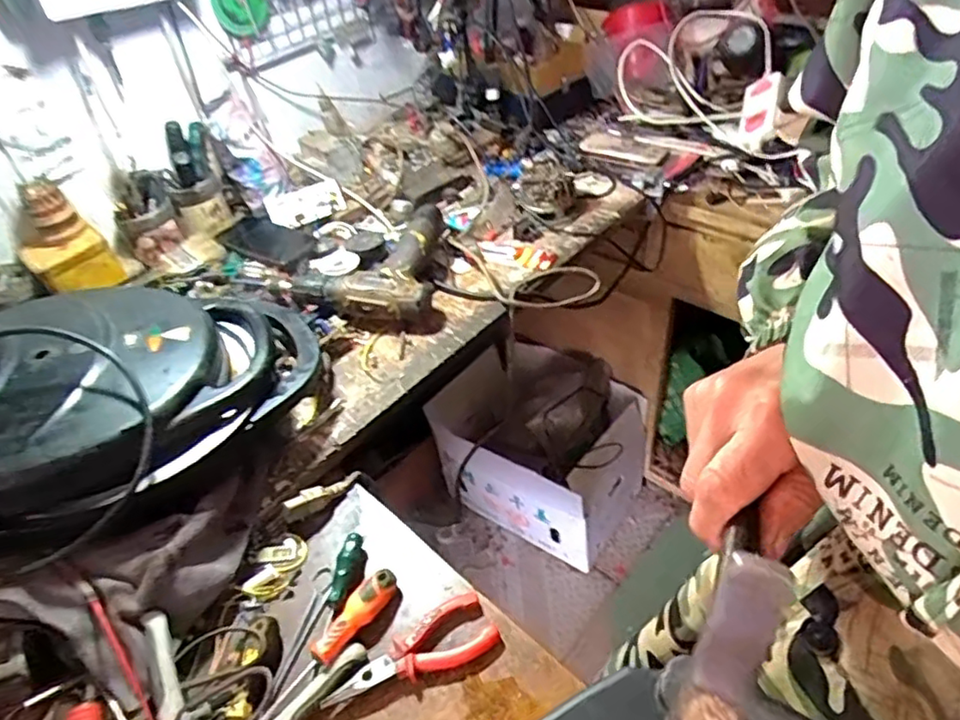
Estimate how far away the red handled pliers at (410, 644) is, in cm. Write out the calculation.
Opposite edges: (318, 707), (489, 621)
Actual size parallel to the image plane ≈ 16.0 cm
Apparent size = √((489 - 318)² + (707 - 621)²) = 191 px
Focal length ≈ 630 px
Distance = focal length × actual size / apparent size = 630 × 16.0 / 191 = 52.8 cm
